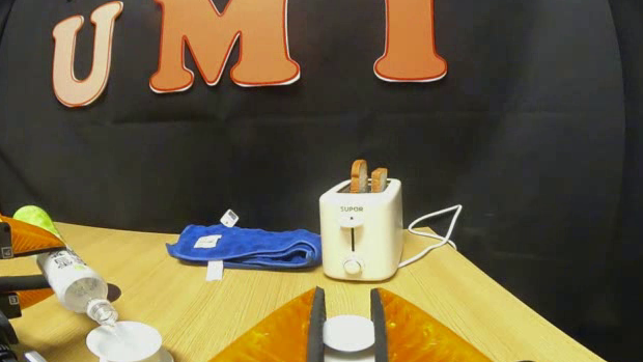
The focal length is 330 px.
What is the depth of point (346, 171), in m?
0.702
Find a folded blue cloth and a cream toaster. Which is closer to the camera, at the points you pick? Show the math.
Folded blue cloth: pixel (246, 245), depth ≈ 60.4 cm
Cream toaster: pixel (360, 229), depth ≈ 47.8 cm
Comparison: 47.8 < 60.4
Closer: cream toaster
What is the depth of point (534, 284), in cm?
59.7
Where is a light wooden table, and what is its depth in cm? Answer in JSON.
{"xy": [216, 302], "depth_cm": 41.9}
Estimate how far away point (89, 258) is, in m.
0.525
